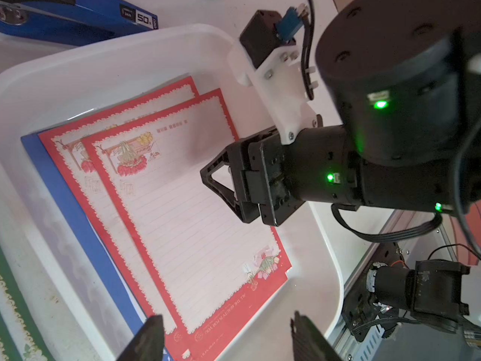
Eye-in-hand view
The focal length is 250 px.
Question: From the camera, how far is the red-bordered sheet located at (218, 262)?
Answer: Around 12.1 inches.

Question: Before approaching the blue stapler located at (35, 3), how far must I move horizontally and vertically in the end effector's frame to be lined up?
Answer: Left by 6.3 inches, then up by 4.8 inches.

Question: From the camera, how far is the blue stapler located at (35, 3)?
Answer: Around 8.3 inches.

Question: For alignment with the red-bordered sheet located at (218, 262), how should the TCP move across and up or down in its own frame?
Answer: Left by 0.4 inches, then down by 5.0 inches.

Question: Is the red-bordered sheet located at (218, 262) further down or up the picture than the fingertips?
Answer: Up.

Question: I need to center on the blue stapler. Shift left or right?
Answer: Left.

